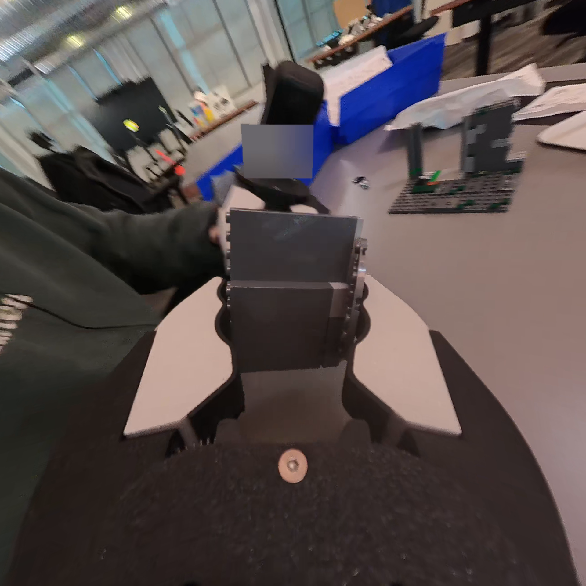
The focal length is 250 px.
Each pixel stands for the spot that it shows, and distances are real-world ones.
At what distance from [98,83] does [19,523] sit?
6.84 m

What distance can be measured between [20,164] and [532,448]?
7055 mm

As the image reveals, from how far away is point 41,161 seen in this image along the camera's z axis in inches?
38.09

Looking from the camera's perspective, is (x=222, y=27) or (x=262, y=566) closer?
(x=262, y=566)

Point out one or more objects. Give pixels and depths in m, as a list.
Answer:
- dark studded baseplate (450,196): 0.308 m
- blue box (380,95): 0.554 m

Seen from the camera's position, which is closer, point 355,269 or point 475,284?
point 355,269

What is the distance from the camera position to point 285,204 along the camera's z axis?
8.89 inches

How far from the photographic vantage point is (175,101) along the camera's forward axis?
4.98 metres

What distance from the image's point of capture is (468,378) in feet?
0.24

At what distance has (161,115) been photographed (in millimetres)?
4056

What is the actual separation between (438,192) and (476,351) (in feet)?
0.75

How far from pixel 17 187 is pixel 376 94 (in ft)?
2.13

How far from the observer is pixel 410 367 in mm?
75

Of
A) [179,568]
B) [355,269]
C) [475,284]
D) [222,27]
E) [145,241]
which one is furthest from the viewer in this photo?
[222,27]

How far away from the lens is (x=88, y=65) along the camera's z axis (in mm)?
4374

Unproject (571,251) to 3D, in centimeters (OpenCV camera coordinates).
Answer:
(23.3, -3.5, 20.6)

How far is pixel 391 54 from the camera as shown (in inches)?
26.56

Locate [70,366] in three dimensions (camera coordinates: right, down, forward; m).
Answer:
(-0.154, 0.051, 0.170)
